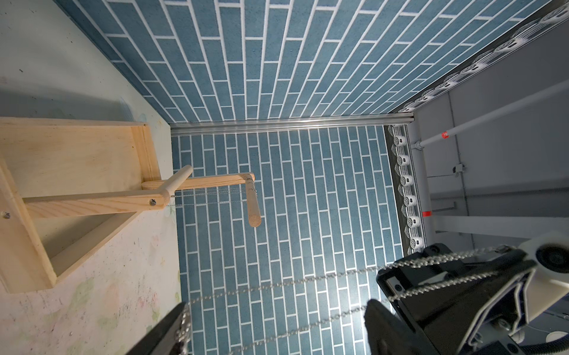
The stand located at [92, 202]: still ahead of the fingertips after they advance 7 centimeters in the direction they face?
yep
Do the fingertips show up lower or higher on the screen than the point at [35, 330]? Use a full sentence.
In the photo, the fingertips appear higher than the point at [35, 330].
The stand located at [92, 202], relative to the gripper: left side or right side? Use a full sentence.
With respect to the fingers, the stand located at [92, 202] is located on the left.
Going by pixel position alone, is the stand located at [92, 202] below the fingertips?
Nope.
